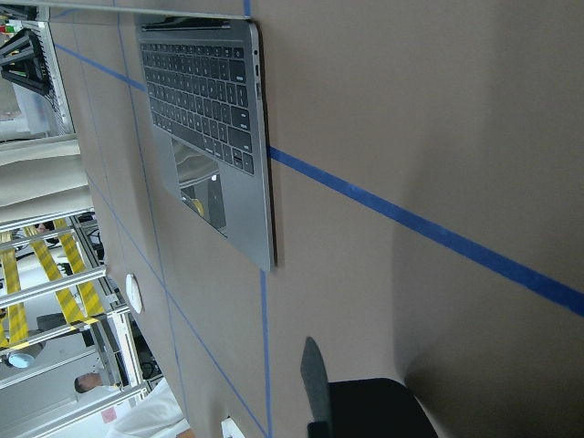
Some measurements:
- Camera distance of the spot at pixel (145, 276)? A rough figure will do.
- 100 cm
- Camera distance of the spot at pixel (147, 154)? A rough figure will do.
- 68 cm
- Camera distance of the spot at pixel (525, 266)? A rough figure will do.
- 18 cm
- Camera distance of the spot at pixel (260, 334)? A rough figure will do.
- 47 cm
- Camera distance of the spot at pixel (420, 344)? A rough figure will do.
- 26 cm
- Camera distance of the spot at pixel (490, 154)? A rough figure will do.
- 18 cm
